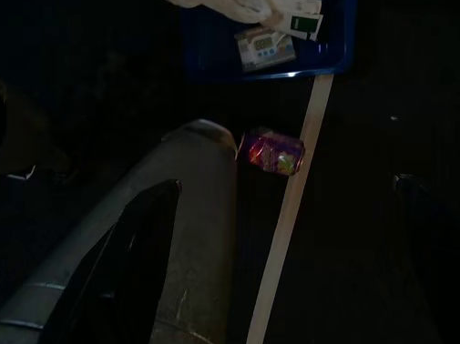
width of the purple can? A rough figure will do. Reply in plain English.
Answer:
The width of the purple can is 7 cm.
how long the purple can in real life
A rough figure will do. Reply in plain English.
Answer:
A ruler laid along the purple can would read about 10 cm.
